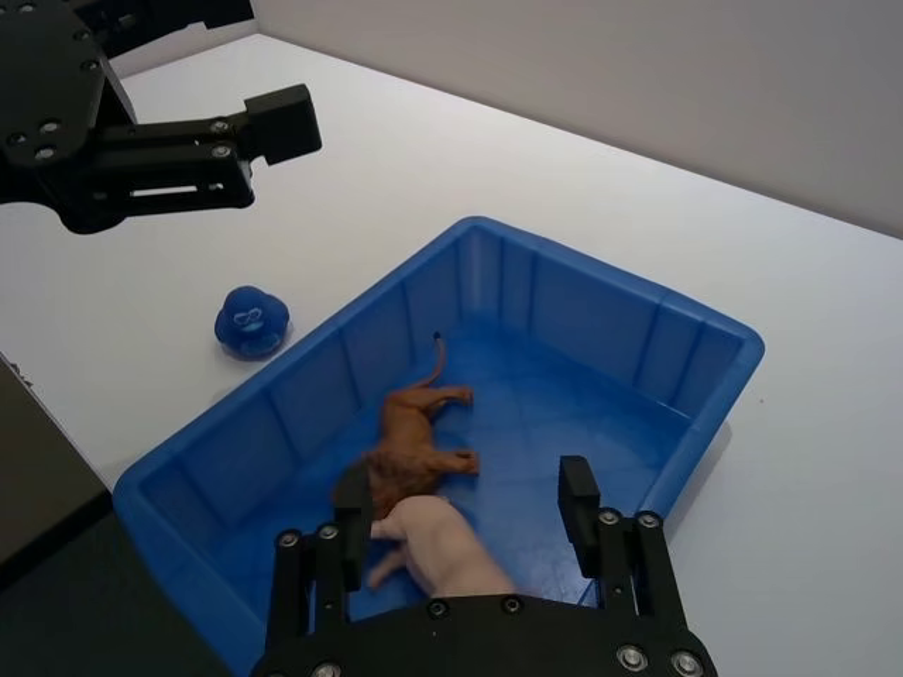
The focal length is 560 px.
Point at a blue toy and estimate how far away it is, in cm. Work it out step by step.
Position in the image: (251, 320)
Endpoints: (220, 309), (283, 340)
Size in the image = √((283 − 220)² + (340 − 309)²) = 70 px
True size ≈ 4.2 cm
Distance = focal length × true size ÷ size in the image = 560 × 4.2 ÷ 70 = 33.6 cm
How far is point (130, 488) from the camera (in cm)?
21.4
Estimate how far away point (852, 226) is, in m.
0.436
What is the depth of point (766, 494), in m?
0.281
